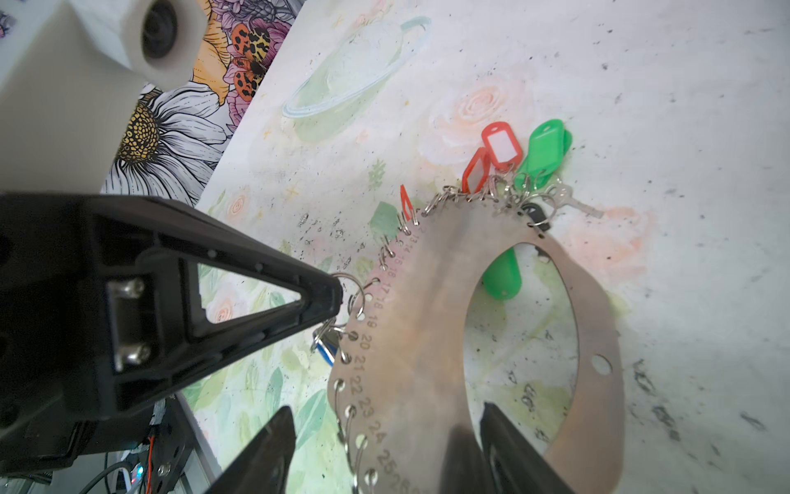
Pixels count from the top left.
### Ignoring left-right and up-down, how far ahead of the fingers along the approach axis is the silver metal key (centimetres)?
About 11.7 centimetres

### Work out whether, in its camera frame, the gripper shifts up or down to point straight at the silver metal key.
Up

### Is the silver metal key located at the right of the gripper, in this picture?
Yes

